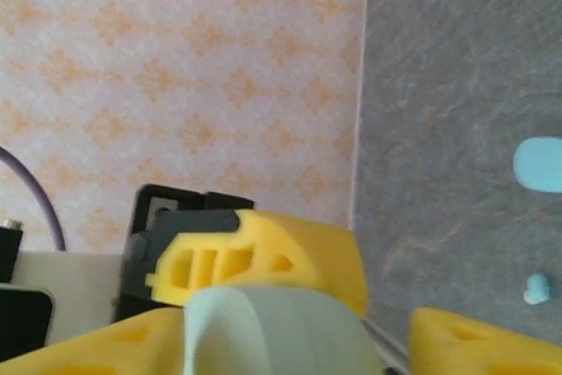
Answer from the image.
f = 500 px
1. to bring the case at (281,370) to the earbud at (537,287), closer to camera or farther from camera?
farther
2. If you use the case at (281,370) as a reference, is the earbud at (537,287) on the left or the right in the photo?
right
